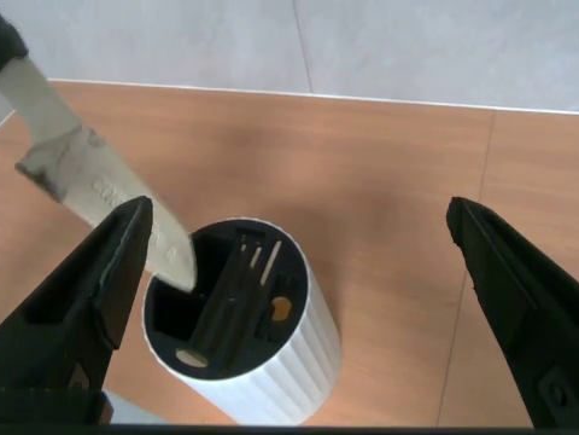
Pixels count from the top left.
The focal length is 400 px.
Question: Work out how far the spot at pixel 484,386 is from the camera's viewpoint. Answer in mm. Return JSON.
Answer: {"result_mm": 455}

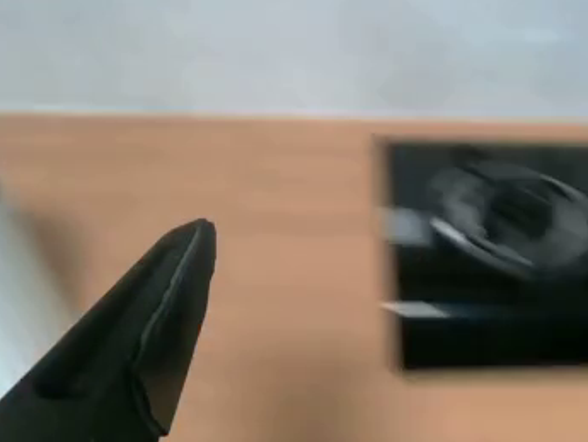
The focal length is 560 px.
Question: Work out how far the spot at pixel 374,389 is from the camera's viewpoint. Answer in mm. Return JSON.
Answer: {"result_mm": 539}

